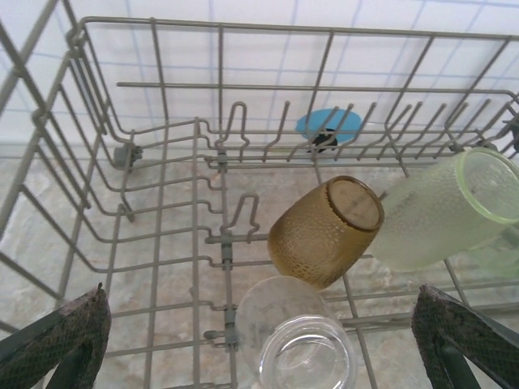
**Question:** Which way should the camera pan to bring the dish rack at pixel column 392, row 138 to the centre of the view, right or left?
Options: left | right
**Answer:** right

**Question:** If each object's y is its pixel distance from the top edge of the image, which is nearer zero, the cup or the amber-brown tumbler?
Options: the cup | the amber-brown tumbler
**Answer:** the amber-brown tumbler

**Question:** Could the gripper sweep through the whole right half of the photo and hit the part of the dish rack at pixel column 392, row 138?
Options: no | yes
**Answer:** yes

